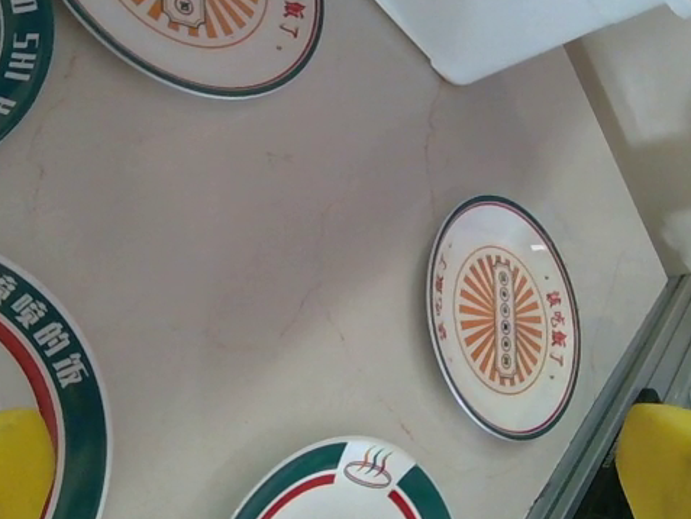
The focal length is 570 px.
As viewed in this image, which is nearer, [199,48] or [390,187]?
[199,48]

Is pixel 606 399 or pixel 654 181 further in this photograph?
pixel 654 181

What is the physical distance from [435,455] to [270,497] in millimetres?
134

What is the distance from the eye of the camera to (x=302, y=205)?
0.347 m

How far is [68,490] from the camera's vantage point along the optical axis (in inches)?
9.08

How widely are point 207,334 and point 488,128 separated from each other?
0.315m

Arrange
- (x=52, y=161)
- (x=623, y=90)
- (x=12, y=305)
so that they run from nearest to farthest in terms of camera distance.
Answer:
1. (x=12, y=305)
2. (x=52, y=161)
3. (x=623, y=90)

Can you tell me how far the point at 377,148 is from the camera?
397mm

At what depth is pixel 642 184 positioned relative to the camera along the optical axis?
70.1 centimetres

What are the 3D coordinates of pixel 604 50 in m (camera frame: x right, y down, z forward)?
(0.301, -0.244, 0.656)

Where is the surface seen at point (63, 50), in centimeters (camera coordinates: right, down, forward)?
(-14.0, -10.4, 27.0)

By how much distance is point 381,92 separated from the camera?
0.412 metres

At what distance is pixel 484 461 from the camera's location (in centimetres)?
40.8

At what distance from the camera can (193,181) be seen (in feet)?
0.995

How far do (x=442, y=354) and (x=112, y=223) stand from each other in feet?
0.726

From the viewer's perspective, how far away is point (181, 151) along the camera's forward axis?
302 mm

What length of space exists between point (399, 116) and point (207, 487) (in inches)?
10.93

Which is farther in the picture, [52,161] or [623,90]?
[623,90]

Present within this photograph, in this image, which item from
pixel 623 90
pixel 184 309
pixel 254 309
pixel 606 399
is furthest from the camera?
pixel 623 90

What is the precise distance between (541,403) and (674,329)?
29.3cm

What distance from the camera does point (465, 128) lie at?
46.8 cm

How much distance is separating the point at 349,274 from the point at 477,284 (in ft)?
0.390

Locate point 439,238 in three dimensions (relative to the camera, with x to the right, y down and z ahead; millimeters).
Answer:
(65, -15, 399)
